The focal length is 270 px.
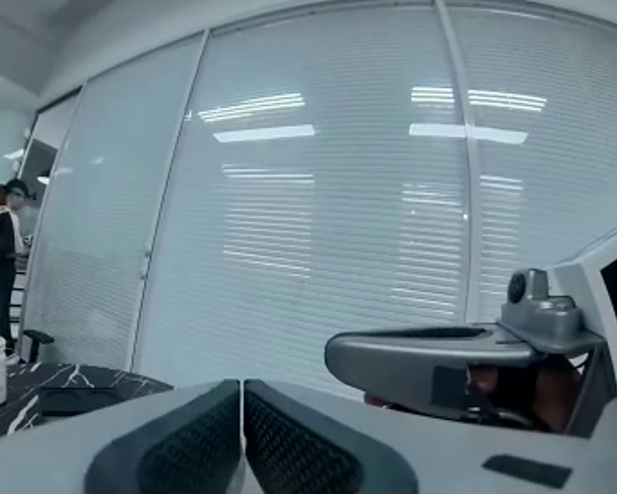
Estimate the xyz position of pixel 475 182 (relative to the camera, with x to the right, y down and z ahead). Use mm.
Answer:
(496, -183, 772)

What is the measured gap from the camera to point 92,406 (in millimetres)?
423

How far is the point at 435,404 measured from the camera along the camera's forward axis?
0.112 m

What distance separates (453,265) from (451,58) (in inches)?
28.72

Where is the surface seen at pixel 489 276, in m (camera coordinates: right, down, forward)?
(0.504, 0.079, 0.723)

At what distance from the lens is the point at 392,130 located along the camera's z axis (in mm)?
866

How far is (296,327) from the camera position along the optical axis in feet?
2.664

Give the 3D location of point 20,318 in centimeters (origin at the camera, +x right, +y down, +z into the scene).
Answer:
(-181.0, 48.3, 110.0)

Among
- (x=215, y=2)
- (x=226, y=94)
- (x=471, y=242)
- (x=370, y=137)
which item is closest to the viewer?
(x=471, y=242)

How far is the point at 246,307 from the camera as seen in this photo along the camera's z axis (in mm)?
851

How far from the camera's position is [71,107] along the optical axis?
151.4 cm

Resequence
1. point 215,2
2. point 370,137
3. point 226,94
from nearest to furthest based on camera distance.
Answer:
point 370,137, point 226,94, point 215,2

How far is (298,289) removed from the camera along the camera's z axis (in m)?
0.833

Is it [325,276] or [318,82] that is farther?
[318,82]

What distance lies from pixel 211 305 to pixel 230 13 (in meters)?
1.481

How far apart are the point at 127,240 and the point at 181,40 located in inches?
45.75

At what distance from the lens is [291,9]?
1.045 m

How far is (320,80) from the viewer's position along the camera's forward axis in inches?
37.57

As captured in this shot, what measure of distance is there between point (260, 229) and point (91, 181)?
1.064 meters

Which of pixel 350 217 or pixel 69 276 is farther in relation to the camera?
pixel 69 276

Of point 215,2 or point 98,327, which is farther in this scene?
point 215,2

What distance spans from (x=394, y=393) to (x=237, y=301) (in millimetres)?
793

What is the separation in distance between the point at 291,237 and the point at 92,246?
3.251ft
